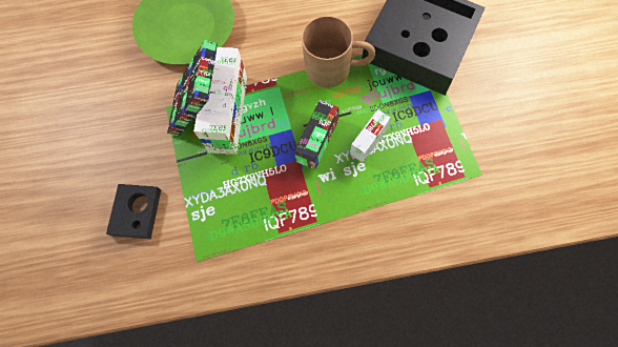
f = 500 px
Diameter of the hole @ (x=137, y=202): 2.8 centimetres
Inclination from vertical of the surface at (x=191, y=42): 89°
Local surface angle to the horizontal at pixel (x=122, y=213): 0°
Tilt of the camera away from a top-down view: 17°
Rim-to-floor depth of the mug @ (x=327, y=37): 8.4 centimetres
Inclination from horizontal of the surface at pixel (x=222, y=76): 0°
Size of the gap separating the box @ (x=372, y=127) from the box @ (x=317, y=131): 3.7 centimetres
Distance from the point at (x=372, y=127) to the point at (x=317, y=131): 7.7 centimetres
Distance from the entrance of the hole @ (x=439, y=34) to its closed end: 3.2 centimetres
